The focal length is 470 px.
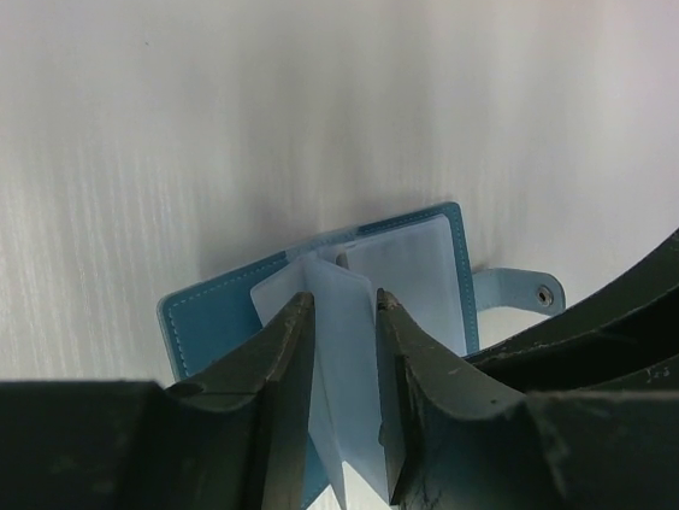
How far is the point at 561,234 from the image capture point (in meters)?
0.274

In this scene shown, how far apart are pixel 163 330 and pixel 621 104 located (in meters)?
0.286

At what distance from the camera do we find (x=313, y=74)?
19.9 cm

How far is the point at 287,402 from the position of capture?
73 mm

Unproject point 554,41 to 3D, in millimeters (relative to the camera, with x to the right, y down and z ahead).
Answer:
(118, -117, 252)

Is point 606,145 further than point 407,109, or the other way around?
point 606,145

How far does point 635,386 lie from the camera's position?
0.104 m

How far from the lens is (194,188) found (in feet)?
0.607

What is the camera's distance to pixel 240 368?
0.284ft

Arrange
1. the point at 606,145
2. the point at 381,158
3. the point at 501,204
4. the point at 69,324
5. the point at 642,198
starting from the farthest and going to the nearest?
the point at 642,198 > the point at 606,145 > the point at 501,204 > the point at 381,158 > the point at 69,324

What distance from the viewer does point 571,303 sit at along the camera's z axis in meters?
0.285

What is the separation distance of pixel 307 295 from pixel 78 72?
0.115 meters

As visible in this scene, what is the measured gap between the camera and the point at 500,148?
24.7 centimetres

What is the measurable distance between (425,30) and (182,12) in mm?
110

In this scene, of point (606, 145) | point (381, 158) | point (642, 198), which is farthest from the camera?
point (642, 198)

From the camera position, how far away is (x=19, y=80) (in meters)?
0.156

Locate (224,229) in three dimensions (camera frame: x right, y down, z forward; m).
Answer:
(-0.047, -0.010, 0.192)

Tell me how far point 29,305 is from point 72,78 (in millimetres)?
82

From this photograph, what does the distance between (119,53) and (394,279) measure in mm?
142

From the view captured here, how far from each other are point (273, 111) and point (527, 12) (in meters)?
0.152

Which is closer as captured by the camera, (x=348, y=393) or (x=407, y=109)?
(x=348, y=393)

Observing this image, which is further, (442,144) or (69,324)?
(442,144)

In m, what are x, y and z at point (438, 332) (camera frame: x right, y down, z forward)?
(0.049, 0.038, 0.231)
